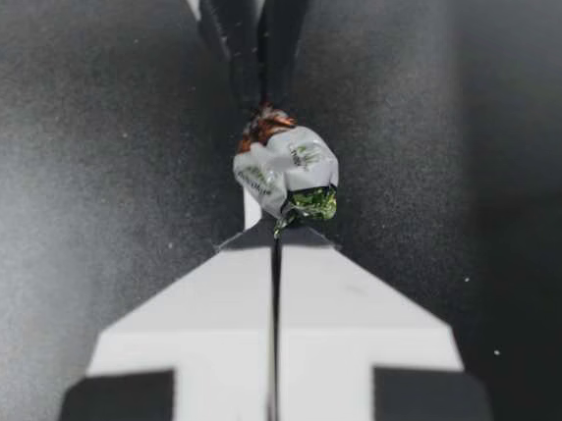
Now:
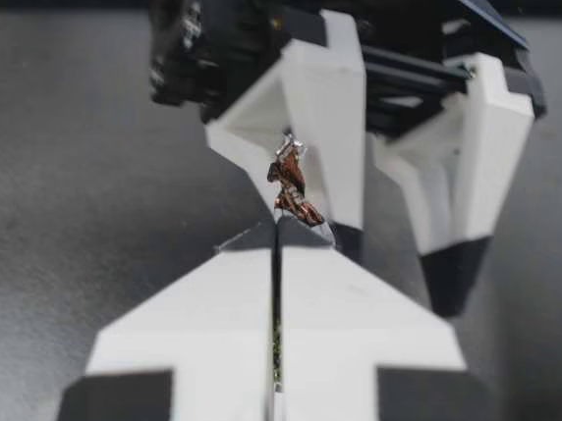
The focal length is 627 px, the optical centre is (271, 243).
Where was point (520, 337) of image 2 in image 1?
[488, 141]
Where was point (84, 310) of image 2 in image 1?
[46, 145]
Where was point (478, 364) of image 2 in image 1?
[445, 172]
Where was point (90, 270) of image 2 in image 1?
[46, 101]
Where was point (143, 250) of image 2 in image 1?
[98, 76]
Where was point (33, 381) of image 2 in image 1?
[8, 220]
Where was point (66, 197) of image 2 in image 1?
[6, 20]
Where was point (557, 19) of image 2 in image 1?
out of view
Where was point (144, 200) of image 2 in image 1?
[92, 18]
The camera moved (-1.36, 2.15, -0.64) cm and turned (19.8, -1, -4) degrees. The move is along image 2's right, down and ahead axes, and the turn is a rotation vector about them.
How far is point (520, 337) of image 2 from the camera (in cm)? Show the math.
Match in image 1: (488, 141)
Lens distortion: small
Without the rotation = (488, 141) rotated by (-19.8, 1, 4) degrees = (501, 376)
Shift in y = 376 - 337 = 39 px
Pixels from centre = 376 - 243 = 133 px
Depth = (focal length * move down - pixels from centre * move ahead) / shift = (627 * 2.15 - 133 * (-0.64)) / 39 = (1348.05 - (-85.12)) / 39 = 1433.17 / 39 = 36.7 cm
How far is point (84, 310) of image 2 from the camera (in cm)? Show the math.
Match in image 1: (46, 145)
Lens distortion: small
Without the rotation = (46, 145) rotated by (-19.8, 1, 4) degrees = (58, 348)
Shift in y = 348 - 310 = 38 px
Pixels from centre = 348 - 243 = 105 px
Depth = (focal length * move down - pixels from centre * move ahead) / shift = (627 * 2.15 - 105 * (-0.64)) / 38 = (1348.05 - (-67.2)) / 38 = 1415.25 / 38 = 37.2 cm
